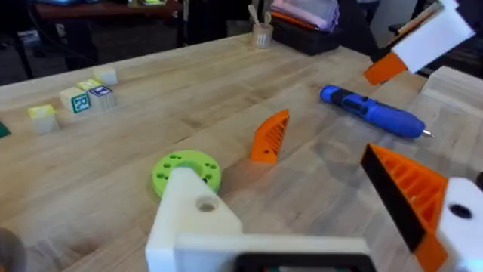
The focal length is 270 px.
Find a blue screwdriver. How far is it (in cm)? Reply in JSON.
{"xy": [374, 113], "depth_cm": 53.2}
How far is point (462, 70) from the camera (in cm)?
137.8
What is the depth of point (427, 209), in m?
0.121
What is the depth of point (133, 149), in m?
0.403
